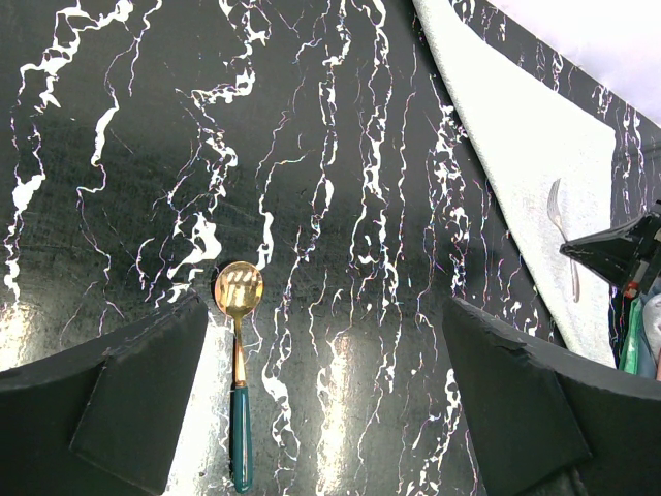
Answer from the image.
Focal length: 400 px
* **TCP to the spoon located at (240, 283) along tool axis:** 10.8 cm.
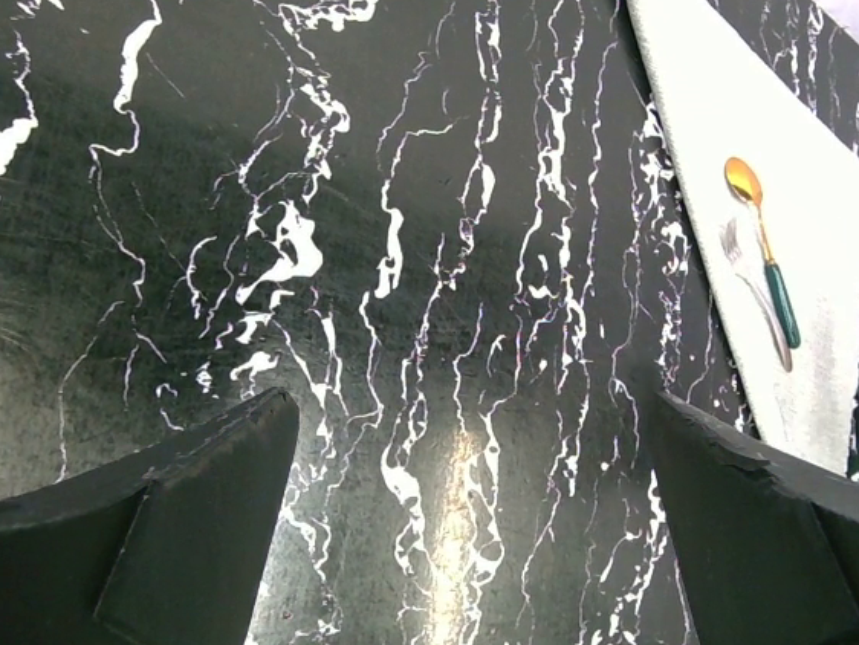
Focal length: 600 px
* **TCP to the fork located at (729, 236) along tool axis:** 31.0 cm.
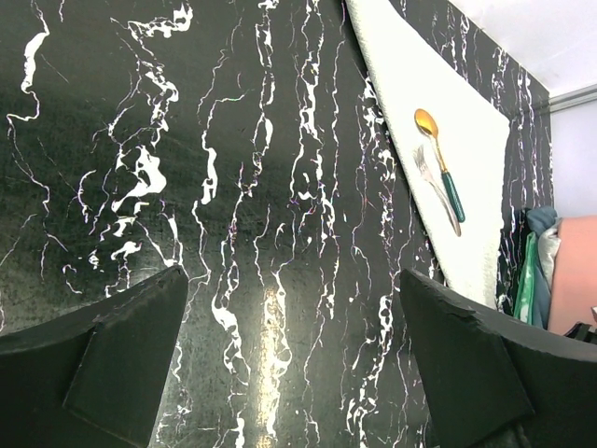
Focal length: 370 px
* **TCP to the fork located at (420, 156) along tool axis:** 33.2 cm.
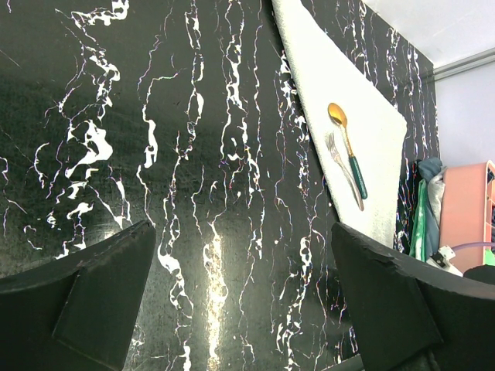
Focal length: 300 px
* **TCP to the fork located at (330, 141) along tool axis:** 31.4 cm.
